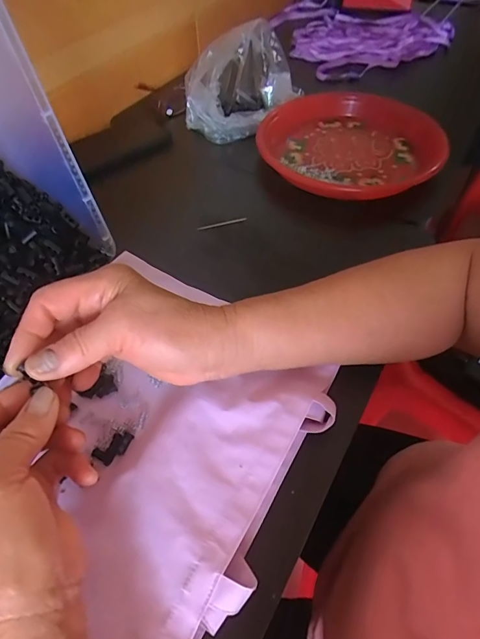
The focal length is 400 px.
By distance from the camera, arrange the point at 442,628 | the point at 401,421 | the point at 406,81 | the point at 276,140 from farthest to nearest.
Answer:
1. the point at 406,81
2. the point at 401,421
3. the point at 276,140
4. the point at 442,628

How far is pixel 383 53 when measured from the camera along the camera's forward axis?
706 millimetres

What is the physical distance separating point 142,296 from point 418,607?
247 mm

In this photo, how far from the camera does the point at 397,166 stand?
51.7 cm

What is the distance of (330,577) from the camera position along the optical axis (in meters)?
0.38

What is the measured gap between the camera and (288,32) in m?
0.77

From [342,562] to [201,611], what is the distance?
0.19 meters

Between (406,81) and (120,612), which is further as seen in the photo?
(406,81)

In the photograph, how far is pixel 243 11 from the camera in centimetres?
101.7

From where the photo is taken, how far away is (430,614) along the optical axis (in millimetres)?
225

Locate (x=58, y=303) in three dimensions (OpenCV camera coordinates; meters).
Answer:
(-0.112, -0.010, 0.247)

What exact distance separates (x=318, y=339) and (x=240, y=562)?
153 millimetres

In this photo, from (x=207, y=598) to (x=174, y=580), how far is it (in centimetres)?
2.2

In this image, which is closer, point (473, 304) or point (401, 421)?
point (473, 304)

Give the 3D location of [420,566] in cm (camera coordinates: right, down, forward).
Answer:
(11.3, 15.5, 25.1)

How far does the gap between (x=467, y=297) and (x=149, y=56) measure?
757 millimetres

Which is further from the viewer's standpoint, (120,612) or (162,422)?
(162,422)

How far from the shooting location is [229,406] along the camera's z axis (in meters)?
0.30

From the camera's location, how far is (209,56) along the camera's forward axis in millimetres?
518

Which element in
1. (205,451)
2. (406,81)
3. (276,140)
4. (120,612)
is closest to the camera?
(120,612)

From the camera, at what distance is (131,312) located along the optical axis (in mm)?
237

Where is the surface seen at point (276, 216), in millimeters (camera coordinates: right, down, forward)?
(48, -139, 540)

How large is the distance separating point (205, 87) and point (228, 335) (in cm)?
40.7
